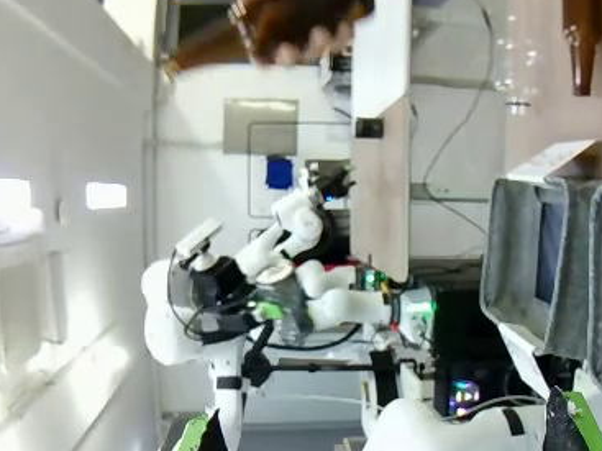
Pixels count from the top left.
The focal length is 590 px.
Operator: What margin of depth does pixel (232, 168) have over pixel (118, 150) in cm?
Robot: The camera's distance to pixel (232, 168) is greater than its distance to pixel (118, 150) by 134 centimetres.
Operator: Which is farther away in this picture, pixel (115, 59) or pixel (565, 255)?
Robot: Between pixel (115, 59) and pixel (565, 255), the more distant from the lens is pixel (115, 59).
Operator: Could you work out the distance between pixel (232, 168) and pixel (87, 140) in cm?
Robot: Pixel (87, 140) lies at a distance from pixel (232, 168) of about 229 centimetres.
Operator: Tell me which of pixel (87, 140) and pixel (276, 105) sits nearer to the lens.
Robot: From the camera's viewpoint, the closer of pixel (87, 140) and pixel (276, 105) is pixel (87, 140).
